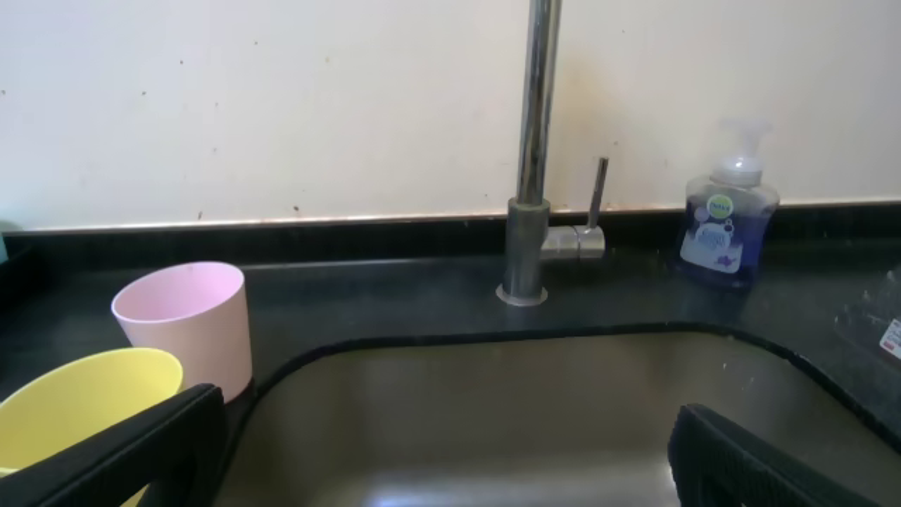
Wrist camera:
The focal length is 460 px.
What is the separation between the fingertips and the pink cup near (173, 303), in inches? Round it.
11 in
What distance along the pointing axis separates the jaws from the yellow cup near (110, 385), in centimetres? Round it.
11 cm
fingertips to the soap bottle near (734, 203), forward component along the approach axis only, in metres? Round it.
0.35 m
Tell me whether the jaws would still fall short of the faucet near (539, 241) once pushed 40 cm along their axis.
no
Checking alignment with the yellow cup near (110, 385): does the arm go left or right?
left
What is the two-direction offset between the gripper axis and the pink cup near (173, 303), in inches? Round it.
left by 8 in, down by 4 in
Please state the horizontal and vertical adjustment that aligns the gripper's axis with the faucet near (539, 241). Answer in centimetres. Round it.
right by 7 cm, down by 10 cm
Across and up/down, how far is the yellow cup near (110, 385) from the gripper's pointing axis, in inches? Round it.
left by 7 in, down by 4 in
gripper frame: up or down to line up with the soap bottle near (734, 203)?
down
